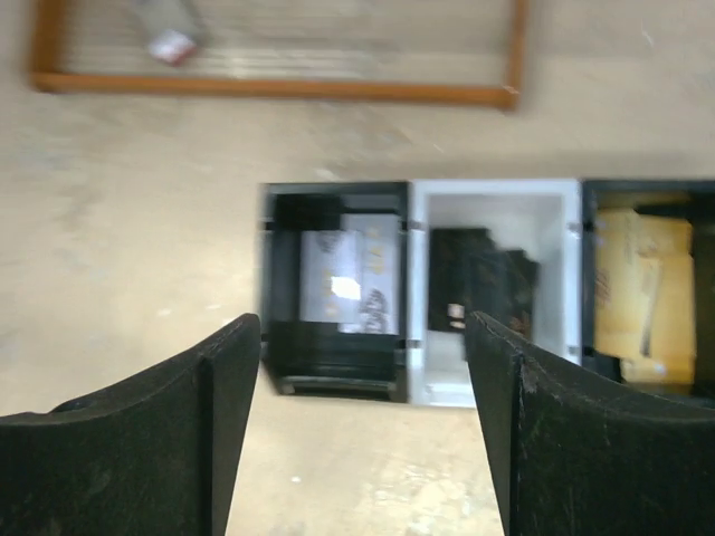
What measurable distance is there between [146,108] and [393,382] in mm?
380

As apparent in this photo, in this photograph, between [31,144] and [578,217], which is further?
[31,144]

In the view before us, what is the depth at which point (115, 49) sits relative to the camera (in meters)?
0.468

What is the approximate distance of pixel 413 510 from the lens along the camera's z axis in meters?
0.398

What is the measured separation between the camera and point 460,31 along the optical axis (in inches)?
16.28

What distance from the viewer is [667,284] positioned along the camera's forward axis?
361mm

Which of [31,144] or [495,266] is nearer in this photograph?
[495,266]

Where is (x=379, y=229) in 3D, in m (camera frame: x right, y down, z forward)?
(0.013, -0.041, 0.407)

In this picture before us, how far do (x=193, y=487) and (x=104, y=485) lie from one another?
3.3 centimetres

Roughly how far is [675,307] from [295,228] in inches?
13.02

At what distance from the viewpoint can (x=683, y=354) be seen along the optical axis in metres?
0.358

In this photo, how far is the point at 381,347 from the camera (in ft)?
1.322

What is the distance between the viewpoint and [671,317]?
1.178 ft

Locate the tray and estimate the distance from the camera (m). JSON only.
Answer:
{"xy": [492, 188], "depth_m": 0.326}

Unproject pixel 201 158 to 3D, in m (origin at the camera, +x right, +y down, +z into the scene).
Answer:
(-0.167, -0.119, 0.448)

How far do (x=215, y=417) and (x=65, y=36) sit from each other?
56.0 centimetres

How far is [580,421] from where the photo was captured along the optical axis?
0.070m

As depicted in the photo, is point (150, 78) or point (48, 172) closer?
point (150, 78)
